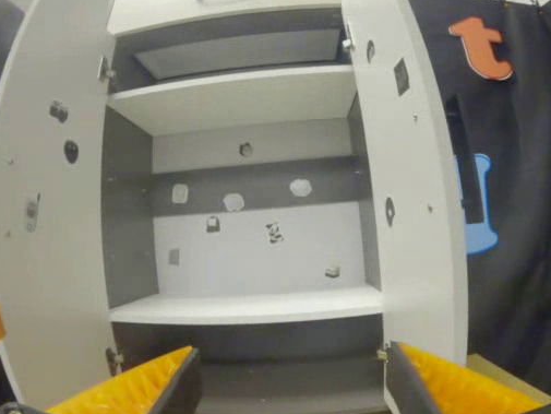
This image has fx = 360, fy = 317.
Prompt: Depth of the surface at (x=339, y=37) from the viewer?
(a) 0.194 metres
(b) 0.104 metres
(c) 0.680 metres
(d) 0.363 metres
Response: (c)

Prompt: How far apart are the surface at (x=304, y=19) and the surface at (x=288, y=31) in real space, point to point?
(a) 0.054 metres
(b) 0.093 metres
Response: (a)

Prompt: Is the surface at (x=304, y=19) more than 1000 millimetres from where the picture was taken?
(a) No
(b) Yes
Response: (a)

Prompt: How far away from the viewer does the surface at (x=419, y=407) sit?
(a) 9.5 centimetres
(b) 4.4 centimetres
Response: (a)

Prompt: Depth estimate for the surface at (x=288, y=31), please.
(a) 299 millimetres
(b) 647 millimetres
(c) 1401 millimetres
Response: (b)

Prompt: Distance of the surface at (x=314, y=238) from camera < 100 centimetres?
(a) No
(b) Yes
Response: (b)

